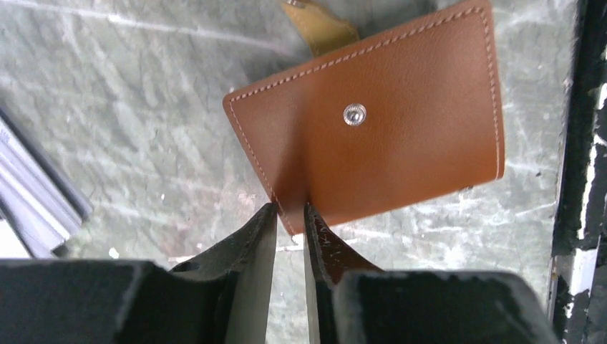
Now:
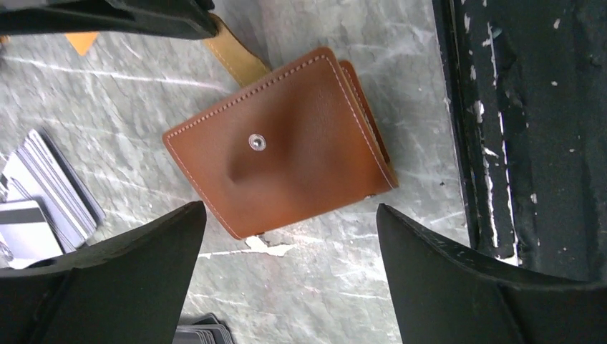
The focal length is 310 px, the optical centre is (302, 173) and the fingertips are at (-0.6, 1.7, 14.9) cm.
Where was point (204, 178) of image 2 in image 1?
[270, 158]
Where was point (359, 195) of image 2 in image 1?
[457, 186]
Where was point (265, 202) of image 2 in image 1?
[345, 191]
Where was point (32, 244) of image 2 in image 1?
out of view
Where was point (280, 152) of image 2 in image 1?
[382, 128]
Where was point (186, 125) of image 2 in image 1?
[261, 86]
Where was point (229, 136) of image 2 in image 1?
[317, 105]
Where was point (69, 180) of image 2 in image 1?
[38, 164]
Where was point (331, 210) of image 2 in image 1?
[416, 202]
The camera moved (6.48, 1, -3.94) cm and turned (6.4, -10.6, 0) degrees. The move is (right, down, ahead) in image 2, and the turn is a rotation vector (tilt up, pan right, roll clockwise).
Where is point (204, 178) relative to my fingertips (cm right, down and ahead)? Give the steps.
In image 1: (270, 158)
Lens distortion: small
Corrected for the turn = (270, 158) rotated by (-6.4, 10.6, 0) degrees = (328, 193)
Shift in x = 328 - 204 = 124 px
Pixels from centre = 328 - 302 = 26 px
Depth = (focal length * move right - pixels from centre * move ahead) / shift = (310 * 6.48 - 26 * (-3.94)) / 124 = (2008.8 - (-102.44)) / 124 = 2111.24 / 124 = 17.0 cm
Right of the camera = (x - centre x) * depth / focal length = (204 - 302) * 17.0 / 310 = -5.4 cm
Down from the camera = (y - centre y) * depth / focal length = (178 - 173) * 17.0 / 310 = 0.3 cm
Offset = (right, down, depth) - fingertips = (-5.4, 0.3, 17.0) - (-0.6, 1.7, 14.9) = (-4.8, -1.4, 2.1) cm
Between the fingers? no
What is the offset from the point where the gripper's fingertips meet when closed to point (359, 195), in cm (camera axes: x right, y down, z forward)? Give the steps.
In image 1: (457, 186)
Lens distortion: small
Corrected for the turn = (457, 186) rotated by (-6.4, 10.6, 0) degrees = (540, 225)
Shift in x = 540 - 359 = 181 px
Pixels from centre = 540 - 302 = 238 px
Depth = (focal length * move right - pixels from centre * move ahead) / shift = (310 * 6.48 - 238 * (-3.94)) / 181 = (2008.8 - (-937.72)) / 181 = 2946.52 / 181 = 16.3 cm
Right of the camera = (x - centre x) * depth / focal length = (359 - 302) * 16.3 / 310 = 3.0 cm
Down from the camera = (y - centre y) * depth / focal length = (195 - 173) * 16.3 / 310 = 1.2 cm
Offset = (right, down, depth) - fingertips = (3.0, 1.2, 16.3) - (-0.6, 1.7, 14.9) = (3.6, -0.5, 1.4) cm
Between the fingers? maybe
